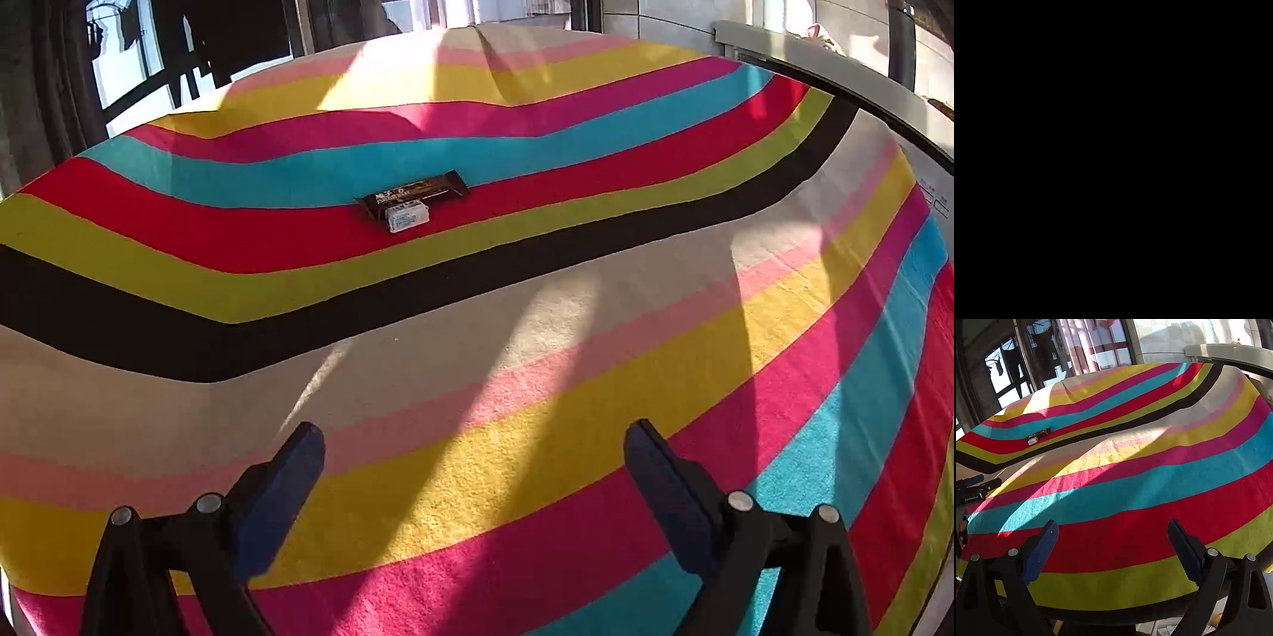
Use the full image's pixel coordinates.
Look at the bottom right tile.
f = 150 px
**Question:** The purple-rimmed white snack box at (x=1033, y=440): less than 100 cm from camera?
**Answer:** yes

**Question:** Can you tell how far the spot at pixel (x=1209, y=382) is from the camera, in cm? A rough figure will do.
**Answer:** 27 cm

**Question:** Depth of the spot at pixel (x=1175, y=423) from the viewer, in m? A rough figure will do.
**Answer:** 0.31 m

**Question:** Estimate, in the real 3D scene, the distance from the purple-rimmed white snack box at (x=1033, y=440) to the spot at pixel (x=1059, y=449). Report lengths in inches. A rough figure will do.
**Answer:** 7 in

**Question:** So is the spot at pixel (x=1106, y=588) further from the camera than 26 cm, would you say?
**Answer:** no

